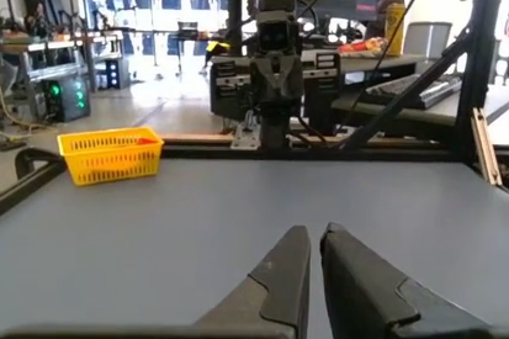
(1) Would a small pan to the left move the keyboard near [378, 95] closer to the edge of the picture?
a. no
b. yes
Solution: b. yes
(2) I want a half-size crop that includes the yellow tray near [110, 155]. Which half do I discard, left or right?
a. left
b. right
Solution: b. right
